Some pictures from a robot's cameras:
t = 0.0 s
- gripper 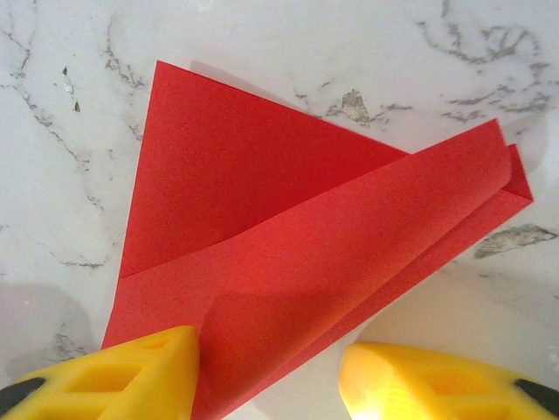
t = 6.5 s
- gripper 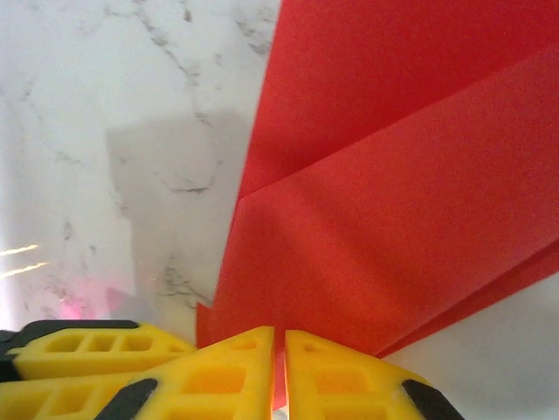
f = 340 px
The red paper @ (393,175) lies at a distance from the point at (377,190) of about 4mm.
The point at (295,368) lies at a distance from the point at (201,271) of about 57mm.
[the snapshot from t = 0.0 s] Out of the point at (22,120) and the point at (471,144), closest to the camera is the point at (471,144).
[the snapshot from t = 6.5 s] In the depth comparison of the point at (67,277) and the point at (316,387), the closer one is the point at (316,387).
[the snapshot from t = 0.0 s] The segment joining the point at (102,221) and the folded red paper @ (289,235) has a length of 62mm.
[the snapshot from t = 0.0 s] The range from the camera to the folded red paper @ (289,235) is 81mm.
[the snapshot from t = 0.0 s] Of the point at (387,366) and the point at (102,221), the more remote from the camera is the point at (102,221).
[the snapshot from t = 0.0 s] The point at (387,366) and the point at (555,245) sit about 41mm from each other.
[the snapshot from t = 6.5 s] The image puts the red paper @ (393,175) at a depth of 65mm.
